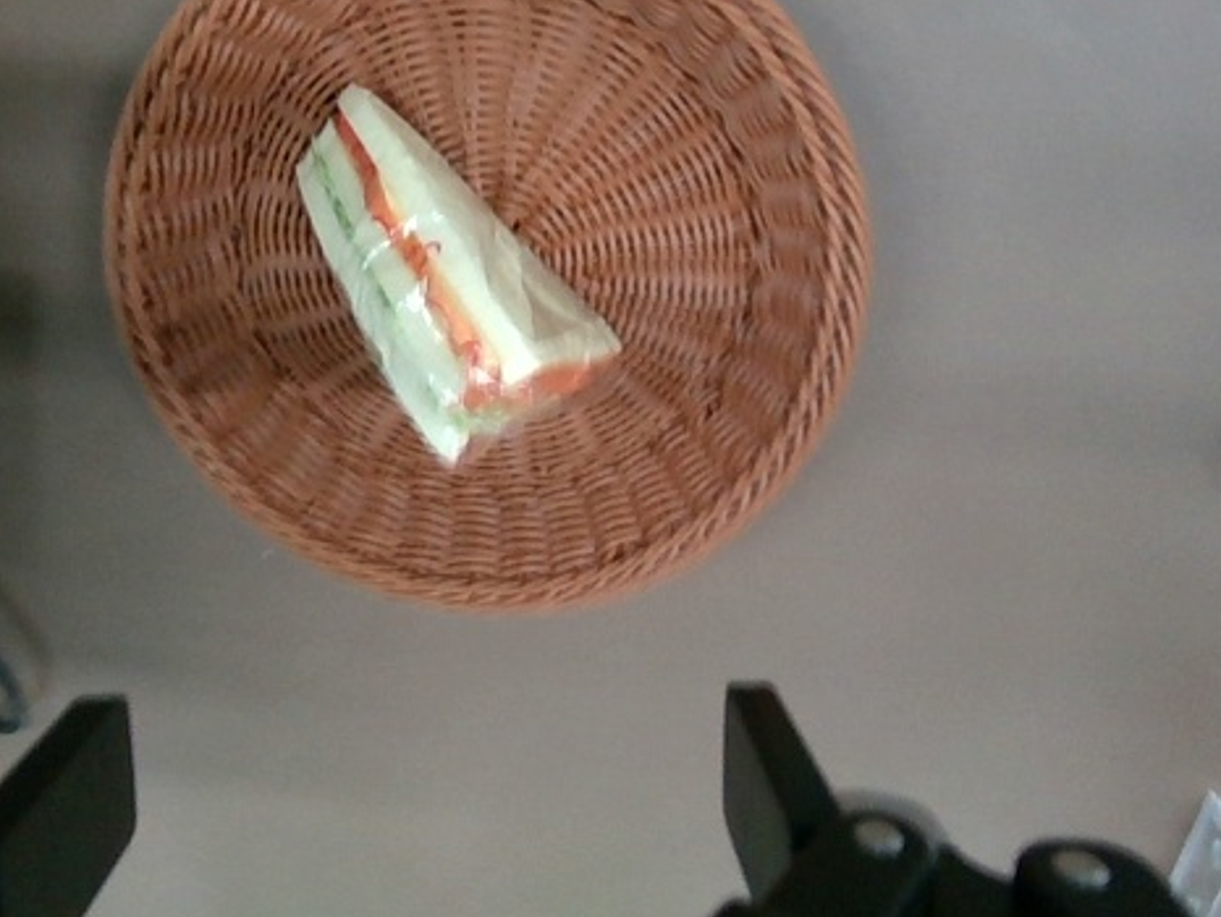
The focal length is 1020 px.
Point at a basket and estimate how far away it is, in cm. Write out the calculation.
Position in the image: (721, 155)
Endpoints: (106, 237), (868, 237)
Span in the image = 868 - 106 = 762 px
True span ≈ 29.1 cm
Depth = focal length · true span / span in the image = 1020 · 29.1 / 762 = 39.0 cm
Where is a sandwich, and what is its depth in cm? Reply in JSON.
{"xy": [446, 273], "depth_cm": 34.3}
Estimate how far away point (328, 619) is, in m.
0.508
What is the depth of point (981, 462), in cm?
46.7
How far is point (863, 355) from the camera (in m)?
0.451
